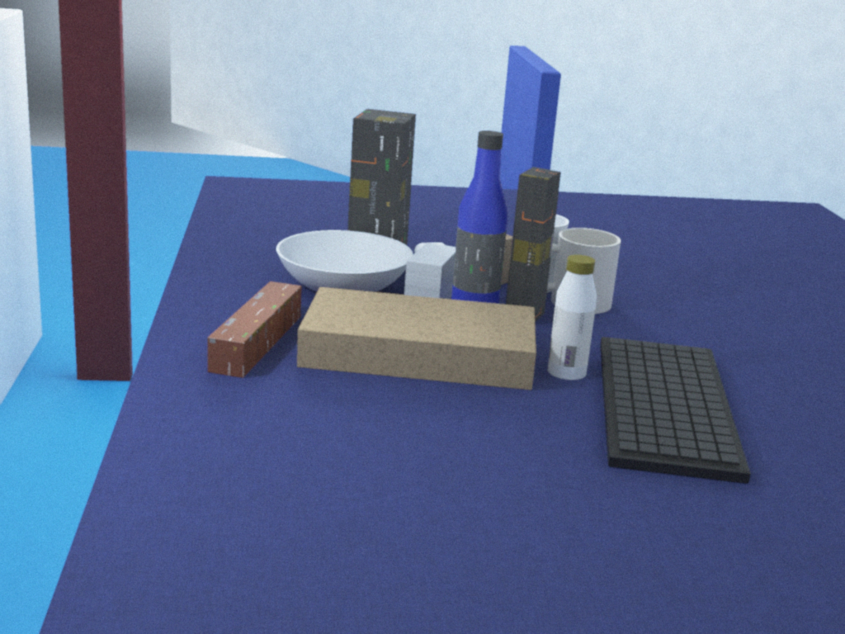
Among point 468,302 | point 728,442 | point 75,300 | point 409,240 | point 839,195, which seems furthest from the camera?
point 839,195

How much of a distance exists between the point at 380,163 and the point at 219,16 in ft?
15.765

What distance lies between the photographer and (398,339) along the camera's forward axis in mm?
1163

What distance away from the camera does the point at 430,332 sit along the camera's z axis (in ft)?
3.894

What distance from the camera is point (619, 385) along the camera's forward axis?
1.160 m

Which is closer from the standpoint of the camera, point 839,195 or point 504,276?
point 504,276

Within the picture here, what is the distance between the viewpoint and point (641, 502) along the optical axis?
3.174 ft

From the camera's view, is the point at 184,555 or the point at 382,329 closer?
the point at 184,555

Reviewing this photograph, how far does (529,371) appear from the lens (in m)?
1.164

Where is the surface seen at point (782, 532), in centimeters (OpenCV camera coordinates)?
(31.0, 18.6, 93.6)

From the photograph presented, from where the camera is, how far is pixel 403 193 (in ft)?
4.920

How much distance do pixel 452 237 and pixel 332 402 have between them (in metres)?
0.617

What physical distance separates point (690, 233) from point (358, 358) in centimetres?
81.9

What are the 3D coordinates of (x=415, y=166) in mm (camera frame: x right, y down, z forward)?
(-34, -721, 5212)

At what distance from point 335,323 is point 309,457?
0.228 m

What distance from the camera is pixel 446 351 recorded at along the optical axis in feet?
3.817

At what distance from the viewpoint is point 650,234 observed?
1769 mm
